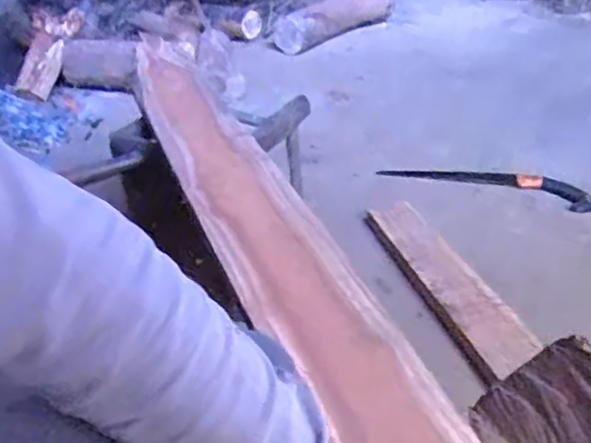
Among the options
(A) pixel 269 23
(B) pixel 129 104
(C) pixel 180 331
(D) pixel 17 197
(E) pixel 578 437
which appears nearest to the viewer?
(D) pixel 17 197

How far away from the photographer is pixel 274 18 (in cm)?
246.7

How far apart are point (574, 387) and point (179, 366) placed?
0.423 metres

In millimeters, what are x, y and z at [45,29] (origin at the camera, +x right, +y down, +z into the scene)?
(-923, -710, 2266)

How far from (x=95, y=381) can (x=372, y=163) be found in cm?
132.0

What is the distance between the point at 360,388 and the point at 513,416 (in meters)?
0.191

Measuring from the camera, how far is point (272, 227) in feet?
2.501

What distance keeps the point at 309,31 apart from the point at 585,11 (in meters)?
1.200

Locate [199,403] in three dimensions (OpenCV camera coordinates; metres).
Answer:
(-0.054, 0.103, 0.346)

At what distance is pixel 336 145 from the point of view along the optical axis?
1667mm

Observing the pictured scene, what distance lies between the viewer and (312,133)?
5.741 ft

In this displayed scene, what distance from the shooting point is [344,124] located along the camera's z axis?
5.586ft

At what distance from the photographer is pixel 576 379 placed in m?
0.583

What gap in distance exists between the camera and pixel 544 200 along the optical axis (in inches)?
56.68

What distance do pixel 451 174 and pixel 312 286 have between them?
0.952 metres

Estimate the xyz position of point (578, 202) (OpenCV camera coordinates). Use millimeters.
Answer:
(661, -46, 1409)

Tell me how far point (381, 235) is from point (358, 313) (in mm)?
698

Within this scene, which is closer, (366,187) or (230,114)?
(230,114)

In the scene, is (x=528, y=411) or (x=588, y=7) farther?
(x=588, y=7)

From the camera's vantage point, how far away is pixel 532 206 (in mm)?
1436

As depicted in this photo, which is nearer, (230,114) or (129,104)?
(230,114)

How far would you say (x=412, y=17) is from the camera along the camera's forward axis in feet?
7.835

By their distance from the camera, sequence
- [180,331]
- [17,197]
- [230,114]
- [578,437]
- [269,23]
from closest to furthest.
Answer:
[17,197] → [180,331] → [578,437] → [230,114] → [269,23]
